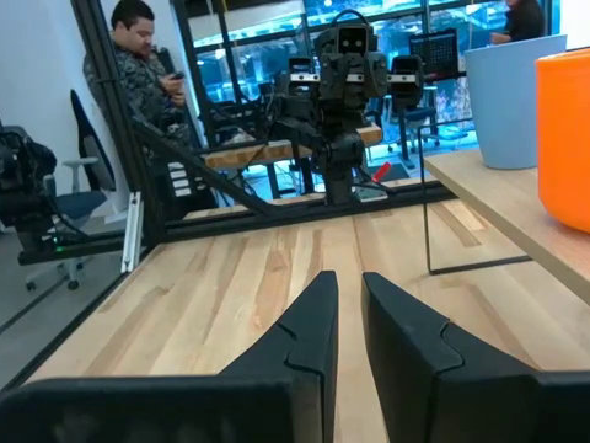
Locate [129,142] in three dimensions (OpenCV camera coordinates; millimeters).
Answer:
(-288, -139, 719)

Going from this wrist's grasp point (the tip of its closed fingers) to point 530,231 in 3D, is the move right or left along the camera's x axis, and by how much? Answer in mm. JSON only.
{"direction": "right", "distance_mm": 116}

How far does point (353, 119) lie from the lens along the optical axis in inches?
25.99

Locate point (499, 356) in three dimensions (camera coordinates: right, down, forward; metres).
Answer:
(0.033, 0.022, 0.063)

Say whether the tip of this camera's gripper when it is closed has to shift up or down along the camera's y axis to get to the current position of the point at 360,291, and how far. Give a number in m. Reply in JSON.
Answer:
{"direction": "down", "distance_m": 0.066}

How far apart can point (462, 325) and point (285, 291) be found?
8.81 inches

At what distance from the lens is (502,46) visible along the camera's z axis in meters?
0.29

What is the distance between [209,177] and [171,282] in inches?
8.33

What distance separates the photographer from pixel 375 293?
0.09 metres

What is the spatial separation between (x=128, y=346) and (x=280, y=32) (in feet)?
14.40

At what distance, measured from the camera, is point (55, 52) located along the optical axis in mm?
3476

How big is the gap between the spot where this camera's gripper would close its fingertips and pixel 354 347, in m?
0.30

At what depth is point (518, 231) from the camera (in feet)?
0.74

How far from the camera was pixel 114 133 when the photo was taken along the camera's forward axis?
71.5 cm

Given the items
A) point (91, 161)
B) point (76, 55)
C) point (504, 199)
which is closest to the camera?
point (504, 199)

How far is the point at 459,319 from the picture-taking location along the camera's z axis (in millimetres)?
395

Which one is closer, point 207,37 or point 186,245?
point 186,245

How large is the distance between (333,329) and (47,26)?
167.50 inches

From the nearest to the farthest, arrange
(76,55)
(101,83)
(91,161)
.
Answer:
1. (101,83)
2. (91,161)
3. (76,55)

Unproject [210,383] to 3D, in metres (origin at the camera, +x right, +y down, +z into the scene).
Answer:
(-0.007, 0.014, 0.036)

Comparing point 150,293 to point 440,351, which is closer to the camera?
point 440,351

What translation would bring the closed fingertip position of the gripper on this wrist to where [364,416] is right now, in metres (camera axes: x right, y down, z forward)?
(0.037, 0.133, 0.199)

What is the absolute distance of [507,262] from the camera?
1.563 ft

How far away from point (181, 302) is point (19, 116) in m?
3.92

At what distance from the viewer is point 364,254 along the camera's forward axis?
0.58m

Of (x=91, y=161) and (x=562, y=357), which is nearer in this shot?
(x=562, y=357)
